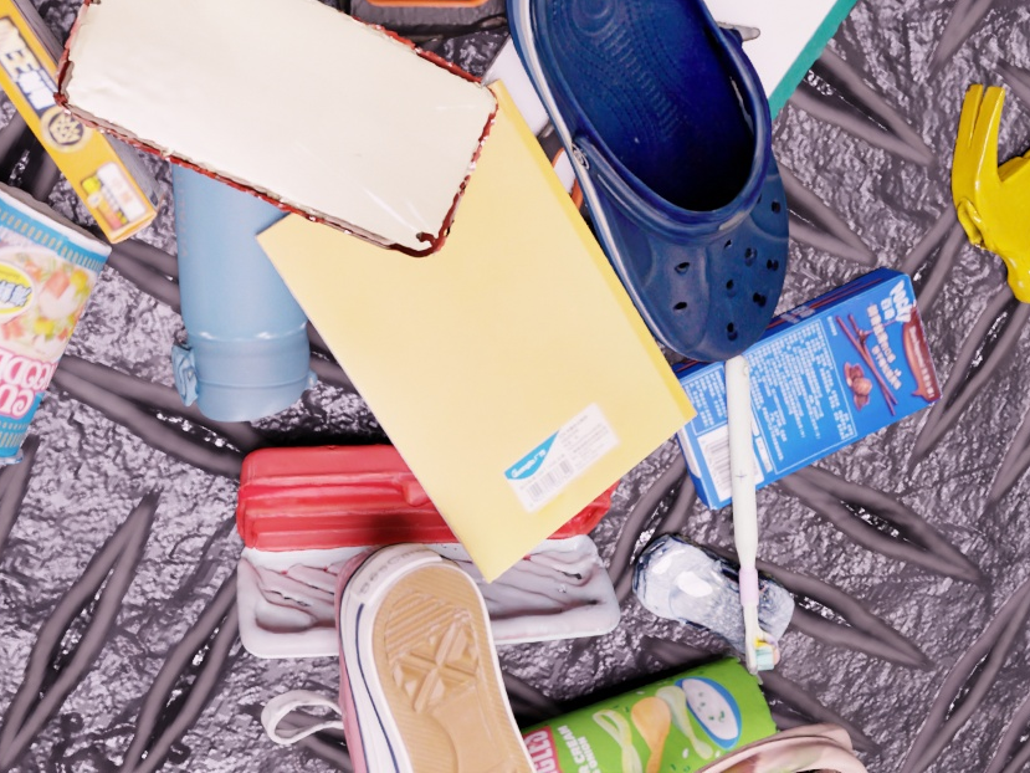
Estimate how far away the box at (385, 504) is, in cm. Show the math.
Edge pixels: (235, 518), (609, 504)
Physical size ≈ 19.6 cm
Size in the image = √((609 − 235)² + (518 − 504)²) = 374 px
Focal length ≈ 1140 px
Depth = focal length × physical size ÷ size in the image = 1140 × 19.6 ÷ 374 = 59.7 cm
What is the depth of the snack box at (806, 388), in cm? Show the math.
Edge pixels: (681, 446), (920, 326)
Physical size ≈ 15.6 cm
Size in the image = √((920 − 681)² + (446 − 326)²) = 267 px
Depth = focal length × physical size ÷ size in the image = 1140 × 15.6 ÷ 267 = 66.6 cm
